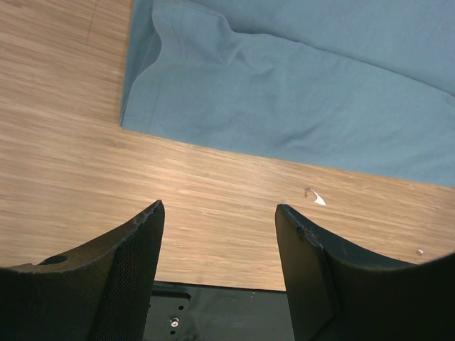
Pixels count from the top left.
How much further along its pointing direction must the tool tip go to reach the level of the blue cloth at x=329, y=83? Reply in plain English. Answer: The approach depth from the fingertips to the blue cloth is about 177 mm.
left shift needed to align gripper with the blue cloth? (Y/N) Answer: N.
